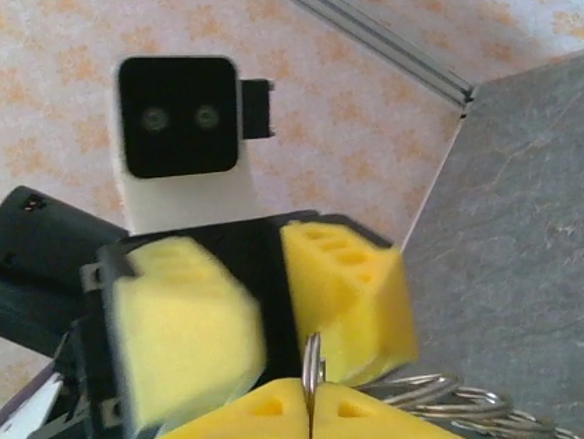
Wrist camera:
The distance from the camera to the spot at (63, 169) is 75.2 centimetres.
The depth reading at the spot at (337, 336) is 13.1 centimetres.
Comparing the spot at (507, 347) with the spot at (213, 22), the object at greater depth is the spot at (213, 22).
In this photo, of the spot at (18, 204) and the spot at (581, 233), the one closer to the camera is the spot at (18, 204).
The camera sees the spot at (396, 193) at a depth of 87.4 centimetres.
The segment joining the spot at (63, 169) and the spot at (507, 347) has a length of 60.7 centimetres.
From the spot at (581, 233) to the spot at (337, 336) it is 43.7 centimetres.
